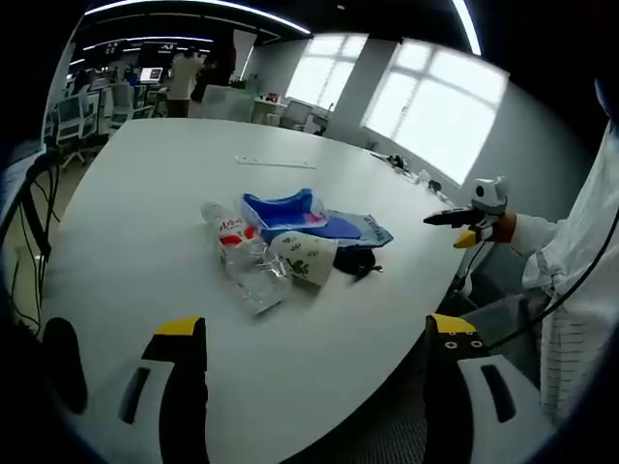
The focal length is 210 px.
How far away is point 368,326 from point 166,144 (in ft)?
2.269

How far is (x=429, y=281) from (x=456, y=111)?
8.410 feet

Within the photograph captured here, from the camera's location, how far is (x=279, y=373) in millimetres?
166

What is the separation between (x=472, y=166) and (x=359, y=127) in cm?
175.7

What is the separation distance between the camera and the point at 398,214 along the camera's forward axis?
2.166 ft

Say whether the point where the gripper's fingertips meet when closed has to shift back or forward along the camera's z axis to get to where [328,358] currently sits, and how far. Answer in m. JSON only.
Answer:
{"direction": "forward", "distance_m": 0.074}

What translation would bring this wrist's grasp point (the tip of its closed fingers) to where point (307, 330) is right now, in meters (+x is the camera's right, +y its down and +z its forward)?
(-0.008, 0.067, 0.096)

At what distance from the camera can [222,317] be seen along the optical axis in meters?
0.192

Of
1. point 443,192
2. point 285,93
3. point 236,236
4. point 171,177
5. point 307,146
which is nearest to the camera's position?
point 236,236

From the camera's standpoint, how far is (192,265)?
0.226 metres

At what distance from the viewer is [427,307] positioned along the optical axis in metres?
0.324

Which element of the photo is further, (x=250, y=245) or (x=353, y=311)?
(x=353, y=311)

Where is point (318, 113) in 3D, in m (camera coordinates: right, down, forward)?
(0.053, -2.192, 3.381)

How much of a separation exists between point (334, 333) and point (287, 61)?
5640mm

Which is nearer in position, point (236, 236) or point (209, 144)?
point (236, 236)

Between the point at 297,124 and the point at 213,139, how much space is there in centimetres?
264.3

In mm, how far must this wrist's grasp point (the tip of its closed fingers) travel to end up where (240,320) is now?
120

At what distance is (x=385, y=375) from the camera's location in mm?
195

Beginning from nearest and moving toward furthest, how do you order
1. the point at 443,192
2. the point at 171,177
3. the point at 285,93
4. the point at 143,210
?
the point at 143,210 → the point at 171,177 → the point at 443,192 → the point at 285,93

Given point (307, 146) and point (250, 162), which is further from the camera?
point (307, 146)

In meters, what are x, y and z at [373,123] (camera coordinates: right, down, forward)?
(0.871, -1.610, 2.675)

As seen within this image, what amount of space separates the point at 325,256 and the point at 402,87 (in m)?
3.096

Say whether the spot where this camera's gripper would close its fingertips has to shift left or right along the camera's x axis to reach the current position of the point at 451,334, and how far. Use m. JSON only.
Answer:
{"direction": "right", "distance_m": 0.071}

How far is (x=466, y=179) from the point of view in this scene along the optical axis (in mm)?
1837

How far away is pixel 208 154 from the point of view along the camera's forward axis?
49.6 cm

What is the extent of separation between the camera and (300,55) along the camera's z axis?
3.441 metres

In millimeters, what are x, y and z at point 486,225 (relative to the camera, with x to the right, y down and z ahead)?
(319, -9, 281)
